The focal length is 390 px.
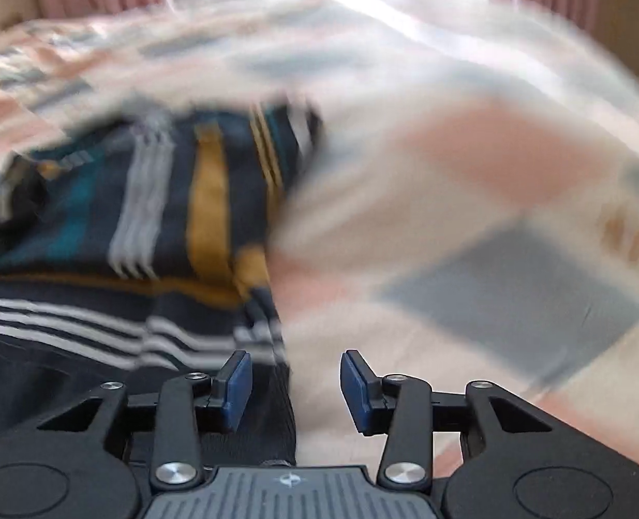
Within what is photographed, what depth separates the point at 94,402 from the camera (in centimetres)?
7.5

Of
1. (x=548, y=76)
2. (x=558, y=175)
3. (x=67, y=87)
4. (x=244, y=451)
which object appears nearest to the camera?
(x=244, y=451)

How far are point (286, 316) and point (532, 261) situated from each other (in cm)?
18.4

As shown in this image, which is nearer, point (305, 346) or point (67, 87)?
point (305, 346)

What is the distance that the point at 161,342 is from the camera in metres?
0.233

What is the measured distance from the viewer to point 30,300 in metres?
0.262

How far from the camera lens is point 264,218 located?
297mm

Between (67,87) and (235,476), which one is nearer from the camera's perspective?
(235,476)

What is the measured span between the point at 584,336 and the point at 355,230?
0.193 metres

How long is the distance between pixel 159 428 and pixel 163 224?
25.6 cm

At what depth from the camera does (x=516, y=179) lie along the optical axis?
290mm

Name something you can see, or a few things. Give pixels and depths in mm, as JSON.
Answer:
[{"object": "bedspread", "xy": [476, 233], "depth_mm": 273}, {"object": "sweater", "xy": [140, 243], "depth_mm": 287}]

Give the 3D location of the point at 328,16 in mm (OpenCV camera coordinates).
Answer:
(26, -515, 708)

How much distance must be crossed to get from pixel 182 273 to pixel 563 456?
0.260 m

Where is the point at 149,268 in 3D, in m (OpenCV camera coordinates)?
(-0.128, 0.006, 0.274)

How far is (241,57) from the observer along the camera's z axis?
57.9 centimetres

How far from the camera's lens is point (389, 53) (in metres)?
0.547

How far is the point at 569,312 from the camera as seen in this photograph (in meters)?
0.238
